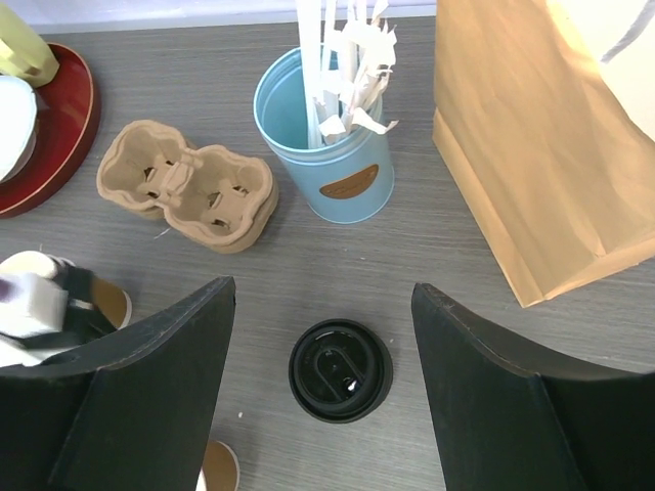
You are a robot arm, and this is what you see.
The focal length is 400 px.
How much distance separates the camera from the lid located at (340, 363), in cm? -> approx. 34.1 cm
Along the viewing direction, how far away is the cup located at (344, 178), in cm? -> approx. 35.0 cm
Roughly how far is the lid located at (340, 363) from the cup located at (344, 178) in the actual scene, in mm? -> approx. 159 mm
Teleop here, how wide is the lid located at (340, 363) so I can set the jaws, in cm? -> approx. 8.7 cm
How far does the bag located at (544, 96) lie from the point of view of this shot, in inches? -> approx. 7.9 in
